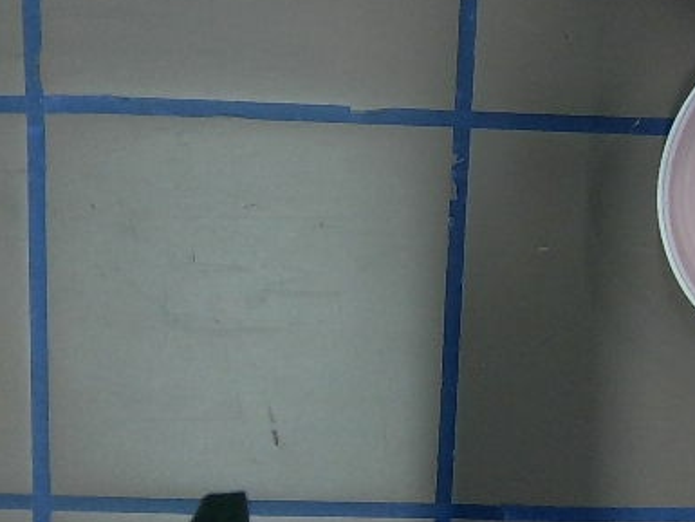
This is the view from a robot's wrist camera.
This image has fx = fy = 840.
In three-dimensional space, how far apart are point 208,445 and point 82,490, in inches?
I'd say 3 in.

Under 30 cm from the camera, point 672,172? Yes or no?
no

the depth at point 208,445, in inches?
It's roughly 21 in from the lens.

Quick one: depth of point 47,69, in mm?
486 mm.

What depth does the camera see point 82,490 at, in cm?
Close to 54 cm.

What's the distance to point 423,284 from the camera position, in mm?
It's about 496 mm away.

